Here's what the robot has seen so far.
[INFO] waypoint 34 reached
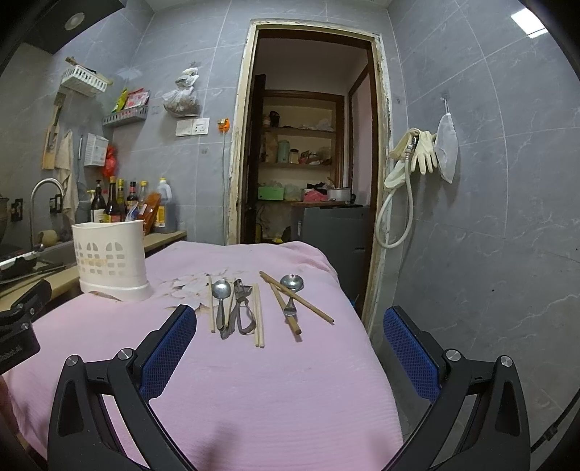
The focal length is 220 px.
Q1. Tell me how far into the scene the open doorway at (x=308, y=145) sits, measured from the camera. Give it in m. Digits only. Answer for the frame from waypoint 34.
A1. 2.232

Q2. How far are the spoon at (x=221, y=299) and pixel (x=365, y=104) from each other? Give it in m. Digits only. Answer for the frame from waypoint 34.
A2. 1.884

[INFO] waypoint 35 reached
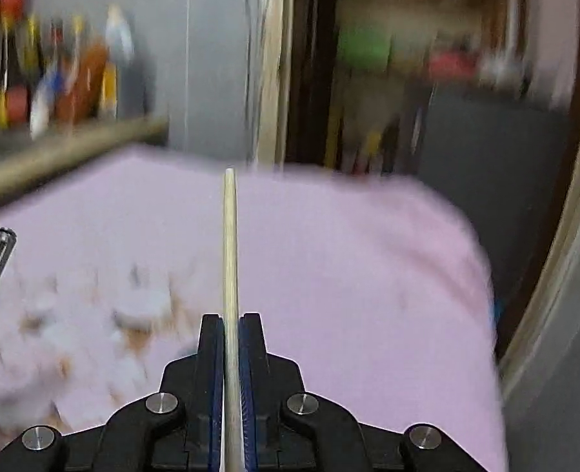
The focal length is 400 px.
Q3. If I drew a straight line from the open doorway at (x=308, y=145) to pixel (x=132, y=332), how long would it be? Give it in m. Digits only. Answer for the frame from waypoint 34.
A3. 2.358

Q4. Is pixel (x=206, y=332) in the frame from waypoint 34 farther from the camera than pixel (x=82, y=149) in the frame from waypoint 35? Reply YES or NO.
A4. NO

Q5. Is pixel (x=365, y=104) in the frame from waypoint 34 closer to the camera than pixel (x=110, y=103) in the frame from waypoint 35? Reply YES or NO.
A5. NO

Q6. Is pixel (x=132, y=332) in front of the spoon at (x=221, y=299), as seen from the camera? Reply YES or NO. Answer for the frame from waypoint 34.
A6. YES

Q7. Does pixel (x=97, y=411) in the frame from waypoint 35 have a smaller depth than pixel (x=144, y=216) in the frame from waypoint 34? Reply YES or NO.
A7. YES

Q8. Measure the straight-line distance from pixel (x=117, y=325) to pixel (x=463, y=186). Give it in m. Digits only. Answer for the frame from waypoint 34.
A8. 0.953

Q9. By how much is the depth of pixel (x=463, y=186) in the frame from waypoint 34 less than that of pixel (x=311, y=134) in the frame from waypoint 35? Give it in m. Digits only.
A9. 1.011

